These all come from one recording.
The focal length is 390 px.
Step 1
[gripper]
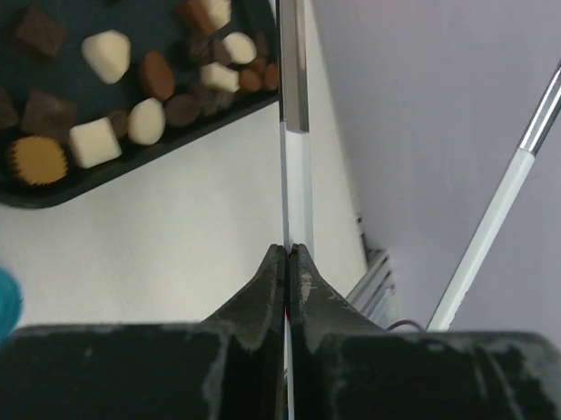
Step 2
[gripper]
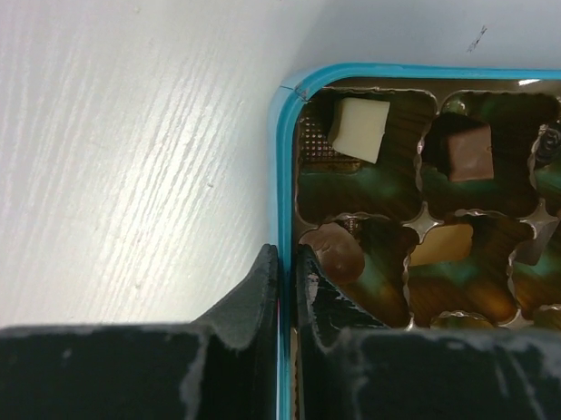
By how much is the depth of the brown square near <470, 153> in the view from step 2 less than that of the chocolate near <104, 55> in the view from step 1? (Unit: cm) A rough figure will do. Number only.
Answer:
13
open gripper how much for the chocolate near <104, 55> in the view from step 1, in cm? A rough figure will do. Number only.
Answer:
3
